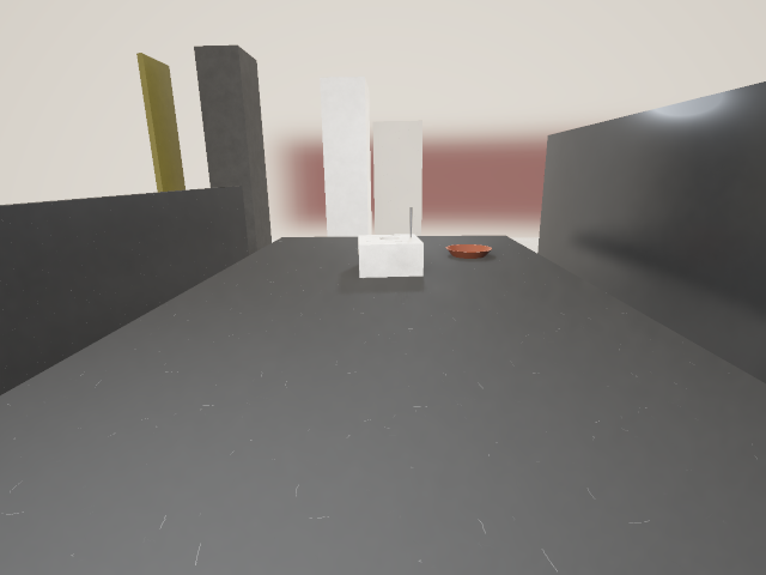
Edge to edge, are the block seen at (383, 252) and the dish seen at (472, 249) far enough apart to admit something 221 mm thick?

No.

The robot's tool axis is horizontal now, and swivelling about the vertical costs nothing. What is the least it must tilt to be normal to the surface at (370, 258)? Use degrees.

0

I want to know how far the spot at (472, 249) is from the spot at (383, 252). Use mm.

362

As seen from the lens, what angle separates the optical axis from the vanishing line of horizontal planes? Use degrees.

15

